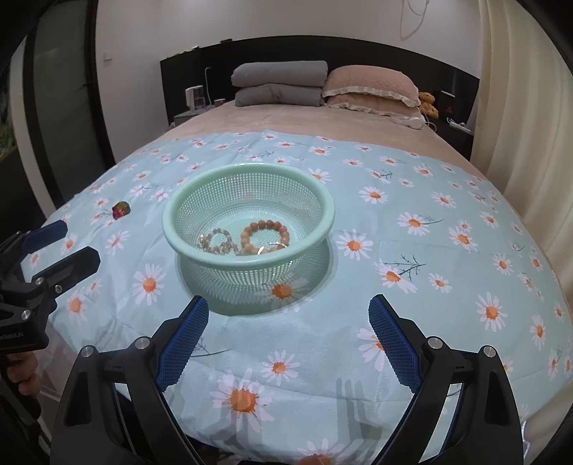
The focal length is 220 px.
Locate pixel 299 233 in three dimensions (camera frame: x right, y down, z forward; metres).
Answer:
(0.020, -0.006, 0.326)

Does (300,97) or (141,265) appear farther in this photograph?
(300,97)

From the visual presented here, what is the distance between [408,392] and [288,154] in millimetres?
545

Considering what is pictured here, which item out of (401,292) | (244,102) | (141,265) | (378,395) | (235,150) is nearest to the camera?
(378,395)

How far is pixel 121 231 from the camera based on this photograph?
325mm

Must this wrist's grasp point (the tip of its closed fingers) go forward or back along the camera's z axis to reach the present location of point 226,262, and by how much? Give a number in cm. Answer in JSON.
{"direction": "forward", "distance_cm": 5.5}

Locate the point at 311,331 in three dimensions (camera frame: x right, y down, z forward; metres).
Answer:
(0.026, 0.097, 0.214)

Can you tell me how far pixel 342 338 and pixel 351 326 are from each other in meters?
0.017

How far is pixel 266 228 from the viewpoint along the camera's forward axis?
1.077 ft

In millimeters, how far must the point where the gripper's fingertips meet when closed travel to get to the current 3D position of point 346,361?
122

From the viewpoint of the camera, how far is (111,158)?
1353 mm

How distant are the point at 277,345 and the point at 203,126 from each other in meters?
1.013

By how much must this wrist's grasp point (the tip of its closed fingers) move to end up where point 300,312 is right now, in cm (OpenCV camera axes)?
(1.4, 4.5, 10.0)

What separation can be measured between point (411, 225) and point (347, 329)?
229mm

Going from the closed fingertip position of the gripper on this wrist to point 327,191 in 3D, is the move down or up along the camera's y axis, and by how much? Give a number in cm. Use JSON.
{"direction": "up", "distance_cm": 9.5}

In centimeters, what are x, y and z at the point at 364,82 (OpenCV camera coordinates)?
(50.3, -99.7, 109.4)

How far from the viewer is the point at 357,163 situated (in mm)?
514

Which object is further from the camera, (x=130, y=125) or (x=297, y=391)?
(x=130, y=125)

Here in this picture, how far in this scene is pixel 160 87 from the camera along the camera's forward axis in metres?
1.631

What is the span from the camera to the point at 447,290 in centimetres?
23.7

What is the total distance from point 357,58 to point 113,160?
2.183 m

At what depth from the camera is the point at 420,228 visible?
1.087ft

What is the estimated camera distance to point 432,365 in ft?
0.184

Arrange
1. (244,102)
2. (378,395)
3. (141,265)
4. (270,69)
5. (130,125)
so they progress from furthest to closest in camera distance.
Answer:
(130,125)
(244,102)
(270,69)
(141,265)
(378,395)

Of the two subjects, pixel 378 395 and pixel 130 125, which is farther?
pixel 130 125

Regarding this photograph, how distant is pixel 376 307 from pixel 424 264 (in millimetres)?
228

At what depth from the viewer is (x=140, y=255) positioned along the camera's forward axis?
282 mm
